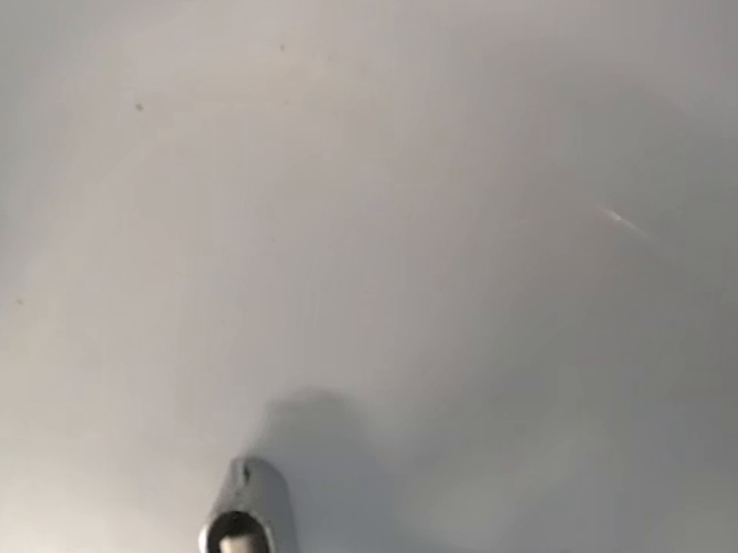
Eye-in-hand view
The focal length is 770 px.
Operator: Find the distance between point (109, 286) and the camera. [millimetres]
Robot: 106
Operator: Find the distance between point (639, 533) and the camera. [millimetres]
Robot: 123
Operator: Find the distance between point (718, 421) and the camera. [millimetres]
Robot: 120
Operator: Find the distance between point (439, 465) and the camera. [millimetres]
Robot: 117
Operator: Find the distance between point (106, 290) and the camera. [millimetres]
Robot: 106
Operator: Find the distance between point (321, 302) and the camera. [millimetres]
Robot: 110
